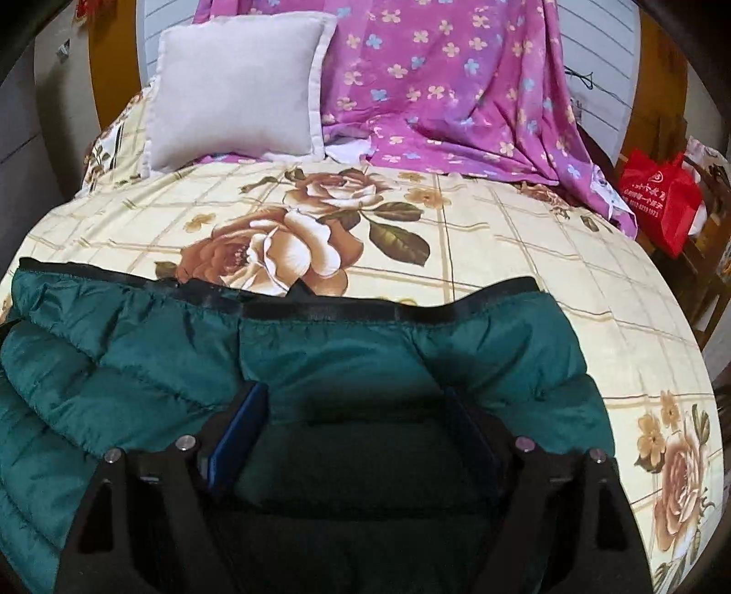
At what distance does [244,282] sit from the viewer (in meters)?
0.219

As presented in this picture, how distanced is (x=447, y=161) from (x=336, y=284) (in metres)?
0.477

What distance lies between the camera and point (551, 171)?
18.94 inches

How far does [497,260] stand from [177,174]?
51.7cm

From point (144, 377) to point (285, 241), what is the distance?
0.580 feet

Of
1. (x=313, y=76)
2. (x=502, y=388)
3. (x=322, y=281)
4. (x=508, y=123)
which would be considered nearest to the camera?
(x=502, y=388)

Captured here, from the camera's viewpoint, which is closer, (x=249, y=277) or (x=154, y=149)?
(x=249, y=277)

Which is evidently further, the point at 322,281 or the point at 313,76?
the point at 313,76

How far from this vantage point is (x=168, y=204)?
32.3cm

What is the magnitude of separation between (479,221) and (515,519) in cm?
31.8

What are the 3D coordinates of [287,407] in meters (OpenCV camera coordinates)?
(-0.031, 0.045, 0.122)

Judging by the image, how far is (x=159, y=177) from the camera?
396 millimetres

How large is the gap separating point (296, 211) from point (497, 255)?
219mm

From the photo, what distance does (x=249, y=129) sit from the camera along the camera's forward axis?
1.408 feet

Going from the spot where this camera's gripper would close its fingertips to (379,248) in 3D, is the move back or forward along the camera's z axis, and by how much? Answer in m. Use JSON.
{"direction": "forward", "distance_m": 0.122}

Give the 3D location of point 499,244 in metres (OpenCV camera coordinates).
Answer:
(0.158, -0.073, 0.267)

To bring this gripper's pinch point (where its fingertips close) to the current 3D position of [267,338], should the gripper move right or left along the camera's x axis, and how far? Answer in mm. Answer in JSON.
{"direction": "left", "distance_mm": 43}

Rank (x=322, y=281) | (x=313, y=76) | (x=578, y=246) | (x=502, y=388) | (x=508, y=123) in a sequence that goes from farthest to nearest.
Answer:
(x=508, y=123) → (x=313, y=76) → (x=578, y=246) → (x=322, y=281) → (x=502, y=388)

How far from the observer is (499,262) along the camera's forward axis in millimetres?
246

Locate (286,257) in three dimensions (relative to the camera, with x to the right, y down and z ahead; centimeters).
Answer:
(-5.9, -4.9, 24.0)

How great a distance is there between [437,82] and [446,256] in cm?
56.7

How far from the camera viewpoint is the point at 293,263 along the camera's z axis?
0.235 m

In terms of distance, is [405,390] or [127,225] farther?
[127,225]

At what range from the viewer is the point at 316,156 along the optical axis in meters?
0.490

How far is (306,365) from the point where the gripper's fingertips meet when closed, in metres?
0.026

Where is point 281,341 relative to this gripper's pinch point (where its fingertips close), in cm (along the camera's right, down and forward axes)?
(-3.6, -2.2, 0.4)

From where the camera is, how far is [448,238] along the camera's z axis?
0.873 feet
